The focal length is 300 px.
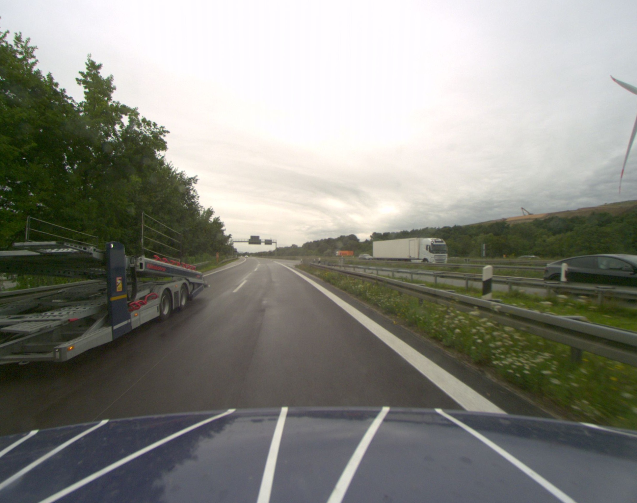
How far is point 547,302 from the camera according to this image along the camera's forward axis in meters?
10.2

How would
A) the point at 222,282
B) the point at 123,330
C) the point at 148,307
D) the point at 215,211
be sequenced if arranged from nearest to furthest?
1. the point at 123,330
2. the point at 148,307
3. the point at 222,282
4. the point at 215,211

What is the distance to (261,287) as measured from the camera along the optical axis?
15.2m

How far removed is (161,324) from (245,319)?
2039 mm

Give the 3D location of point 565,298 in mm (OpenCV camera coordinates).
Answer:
(7242, 1418, 9831)

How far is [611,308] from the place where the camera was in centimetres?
877

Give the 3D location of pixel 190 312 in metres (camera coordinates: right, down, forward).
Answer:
(-3.91, 1.83, 8.59)

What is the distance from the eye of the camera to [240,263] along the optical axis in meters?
55.1

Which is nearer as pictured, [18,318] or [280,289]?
[18,318]

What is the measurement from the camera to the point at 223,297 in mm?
11764

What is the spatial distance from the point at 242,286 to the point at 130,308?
404 inches

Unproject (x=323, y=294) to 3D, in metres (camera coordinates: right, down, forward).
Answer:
(0.11, 1.72, 11.86)

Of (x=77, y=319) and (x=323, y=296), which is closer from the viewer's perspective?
(x=77, y=319)

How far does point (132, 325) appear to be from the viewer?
541 cm

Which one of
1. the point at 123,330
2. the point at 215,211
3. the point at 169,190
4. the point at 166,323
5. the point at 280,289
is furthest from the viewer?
the point at 215,211

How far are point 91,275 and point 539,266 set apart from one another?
16.9 meters

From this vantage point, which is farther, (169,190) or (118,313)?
(169,190)

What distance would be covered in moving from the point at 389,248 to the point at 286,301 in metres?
43.2

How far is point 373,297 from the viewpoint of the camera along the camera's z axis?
9.83 metres

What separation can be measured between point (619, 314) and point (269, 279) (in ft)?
51.8

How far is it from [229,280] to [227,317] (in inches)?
479

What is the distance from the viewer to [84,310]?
17.2 feet

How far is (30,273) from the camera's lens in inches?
213
